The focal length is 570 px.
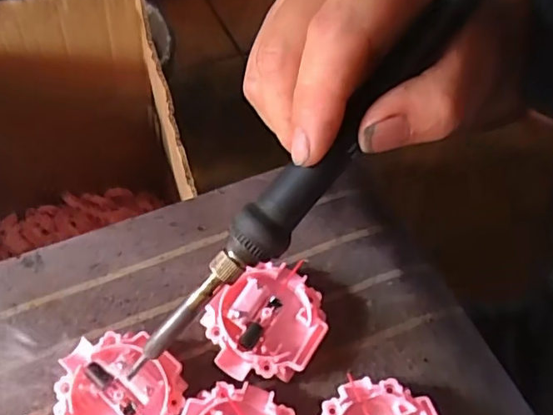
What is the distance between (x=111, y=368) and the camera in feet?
0.761

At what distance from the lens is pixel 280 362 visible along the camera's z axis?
9.68 inches

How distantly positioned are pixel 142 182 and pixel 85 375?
2.319 feet

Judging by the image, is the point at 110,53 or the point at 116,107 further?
the point at 116,107

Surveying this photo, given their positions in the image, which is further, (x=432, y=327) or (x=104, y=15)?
(x=104, y=15)

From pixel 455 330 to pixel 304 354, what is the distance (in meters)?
0.081

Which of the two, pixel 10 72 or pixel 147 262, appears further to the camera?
pixel 10 72

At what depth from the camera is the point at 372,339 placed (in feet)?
0.880

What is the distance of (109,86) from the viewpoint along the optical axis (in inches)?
28.66

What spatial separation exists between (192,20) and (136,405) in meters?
1.152

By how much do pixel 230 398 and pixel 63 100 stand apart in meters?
0.612

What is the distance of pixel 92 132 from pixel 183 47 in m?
0.444

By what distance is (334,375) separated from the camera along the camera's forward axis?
0.846 ft

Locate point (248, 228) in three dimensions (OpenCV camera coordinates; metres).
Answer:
(-0.011, 0.008, 0.204)

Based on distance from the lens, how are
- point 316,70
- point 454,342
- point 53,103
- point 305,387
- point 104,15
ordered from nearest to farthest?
point 316,70 < point 305,387 < point 454,342 < point 104,15 < point 53,103

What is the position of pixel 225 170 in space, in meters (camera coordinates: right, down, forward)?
(-0.104, -0.073, 1.107)

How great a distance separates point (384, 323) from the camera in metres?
0.273

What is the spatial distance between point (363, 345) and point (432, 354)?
3.1cm

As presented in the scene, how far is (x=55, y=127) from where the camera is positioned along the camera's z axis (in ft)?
2.539

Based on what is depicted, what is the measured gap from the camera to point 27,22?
0.608 metres

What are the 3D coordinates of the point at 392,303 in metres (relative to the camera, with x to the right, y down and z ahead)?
(0.054, 0.046, 0.279)

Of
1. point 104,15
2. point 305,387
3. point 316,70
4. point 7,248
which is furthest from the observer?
point 7,248

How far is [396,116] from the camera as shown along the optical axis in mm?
193
